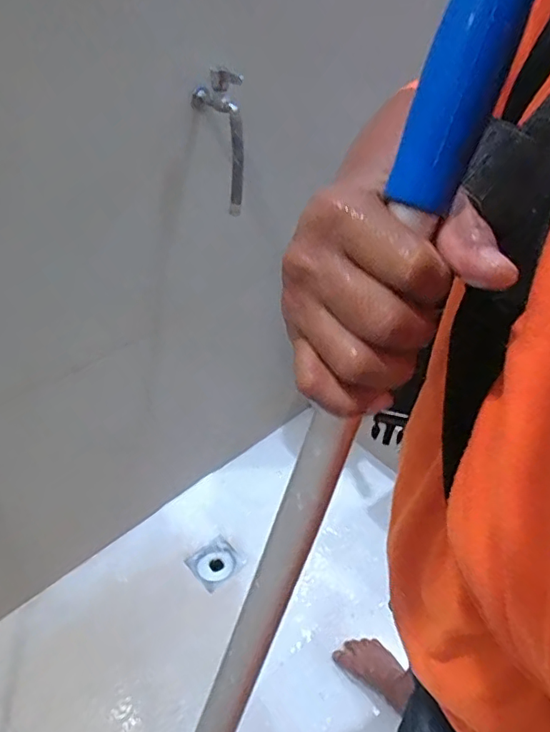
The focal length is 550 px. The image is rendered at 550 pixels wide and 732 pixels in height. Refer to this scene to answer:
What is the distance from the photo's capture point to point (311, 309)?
239 mm

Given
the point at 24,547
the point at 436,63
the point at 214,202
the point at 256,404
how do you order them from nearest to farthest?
the point at 436,63
the point at 214,202
the point at 24,547
the point at 256,404

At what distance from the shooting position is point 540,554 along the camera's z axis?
7.72 inches

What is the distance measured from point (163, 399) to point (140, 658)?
590 mm

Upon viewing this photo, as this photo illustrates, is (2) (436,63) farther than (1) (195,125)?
No

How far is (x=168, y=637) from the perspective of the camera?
1.255 meters

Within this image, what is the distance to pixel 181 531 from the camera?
142.1 centimetres

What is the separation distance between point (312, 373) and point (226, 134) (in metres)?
0.916

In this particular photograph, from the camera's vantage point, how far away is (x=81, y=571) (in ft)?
4.440

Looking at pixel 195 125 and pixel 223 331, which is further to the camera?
pixel 223 331

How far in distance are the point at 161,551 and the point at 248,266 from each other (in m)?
0.755

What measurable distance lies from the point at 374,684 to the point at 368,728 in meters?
0.079

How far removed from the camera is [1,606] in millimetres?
1263

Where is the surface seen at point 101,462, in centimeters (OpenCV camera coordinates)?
(-42.3, 23.6, 133.5)

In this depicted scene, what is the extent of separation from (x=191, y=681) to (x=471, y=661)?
0.992 m

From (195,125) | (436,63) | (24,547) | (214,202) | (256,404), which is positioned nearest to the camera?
(436,63)

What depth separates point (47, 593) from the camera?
4.306ft

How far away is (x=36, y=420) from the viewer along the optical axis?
1165mm

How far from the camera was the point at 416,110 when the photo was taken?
0.733 feet

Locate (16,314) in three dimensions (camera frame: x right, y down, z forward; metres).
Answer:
(-0.485, -0.097, 1.023)

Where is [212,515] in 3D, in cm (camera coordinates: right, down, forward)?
(-16.6, 39.8, 145.5)

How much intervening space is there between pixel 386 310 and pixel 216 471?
1373 mm

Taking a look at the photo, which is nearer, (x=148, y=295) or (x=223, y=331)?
(x=148, y=295)
